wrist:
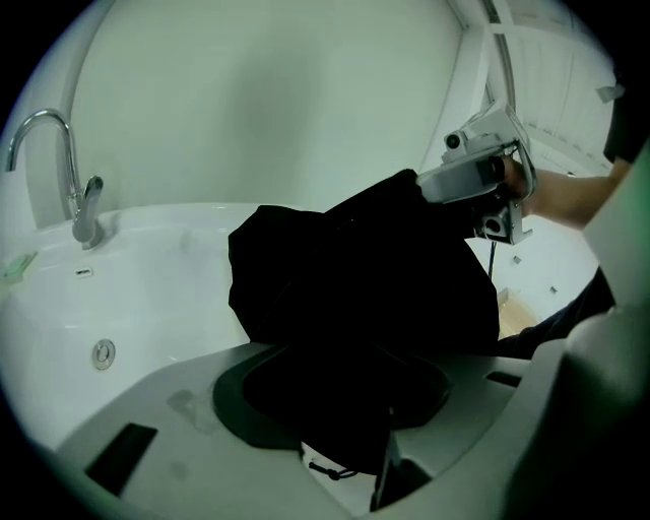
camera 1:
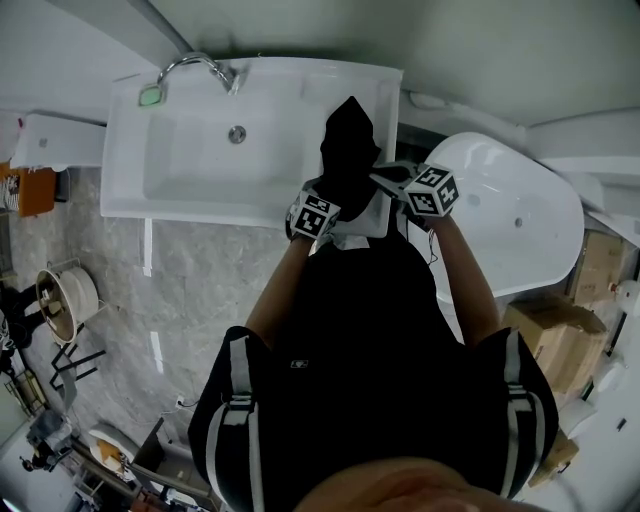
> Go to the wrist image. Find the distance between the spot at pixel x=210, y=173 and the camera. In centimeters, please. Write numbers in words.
thirty-three centimetres
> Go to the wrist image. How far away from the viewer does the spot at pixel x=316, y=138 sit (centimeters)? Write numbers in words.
forty-three centimetres
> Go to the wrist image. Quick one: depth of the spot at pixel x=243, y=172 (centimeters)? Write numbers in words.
thirty-eight centimetres
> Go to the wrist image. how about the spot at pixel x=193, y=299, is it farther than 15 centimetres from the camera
yes
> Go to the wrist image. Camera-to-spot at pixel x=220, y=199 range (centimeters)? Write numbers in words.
thirty-nine centimetres
